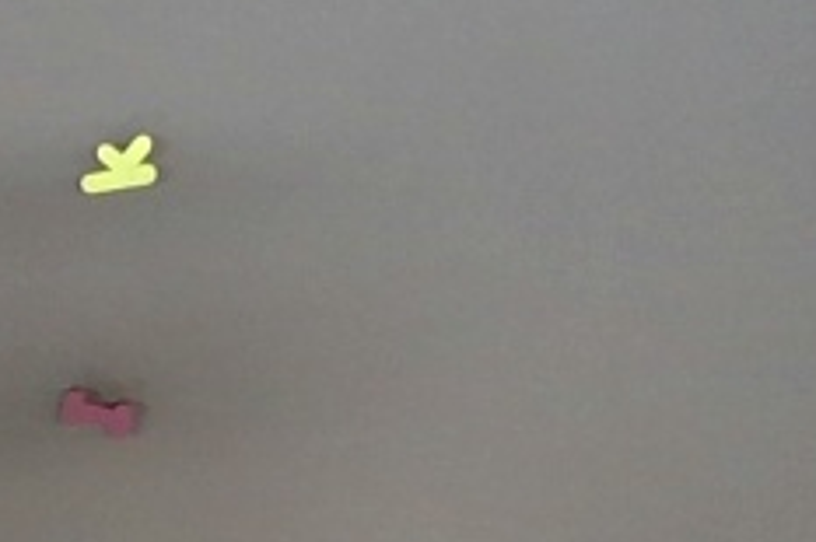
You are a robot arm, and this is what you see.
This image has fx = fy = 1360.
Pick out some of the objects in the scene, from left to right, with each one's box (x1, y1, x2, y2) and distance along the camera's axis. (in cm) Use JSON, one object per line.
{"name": "pink plastic piece", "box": [60, 388, 140, 437], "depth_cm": 62.4}
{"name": "yellow plastic piece", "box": [81, 133, 158, 196], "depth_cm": 60.0}

